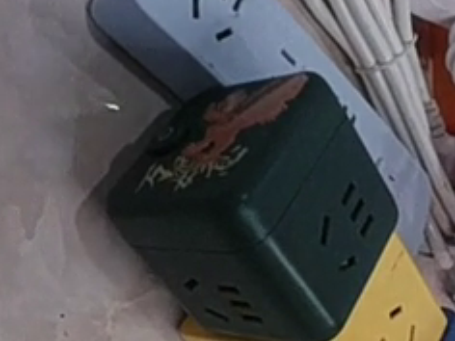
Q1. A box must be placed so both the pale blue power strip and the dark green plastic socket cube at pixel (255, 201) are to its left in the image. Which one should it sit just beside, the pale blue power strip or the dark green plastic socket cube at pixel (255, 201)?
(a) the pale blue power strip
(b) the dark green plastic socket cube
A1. (b)

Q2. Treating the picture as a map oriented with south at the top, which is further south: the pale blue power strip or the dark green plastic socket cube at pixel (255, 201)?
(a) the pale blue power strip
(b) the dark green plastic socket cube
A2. (a)

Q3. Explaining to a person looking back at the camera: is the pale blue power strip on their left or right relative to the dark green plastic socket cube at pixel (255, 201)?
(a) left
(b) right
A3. (b)

